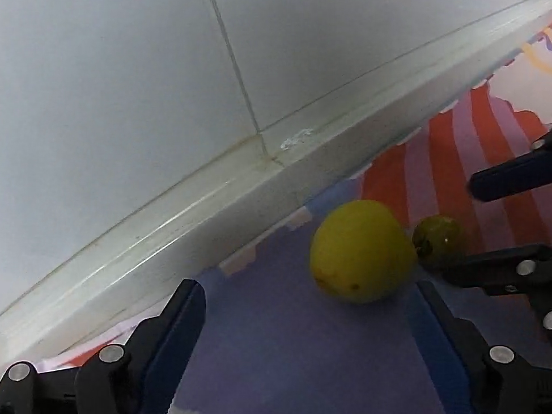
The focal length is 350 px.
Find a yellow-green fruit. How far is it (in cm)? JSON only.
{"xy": [360, 256], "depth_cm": 14.4}
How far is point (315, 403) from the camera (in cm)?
13.6
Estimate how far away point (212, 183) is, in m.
0.185
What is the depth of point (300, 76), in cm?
19.0
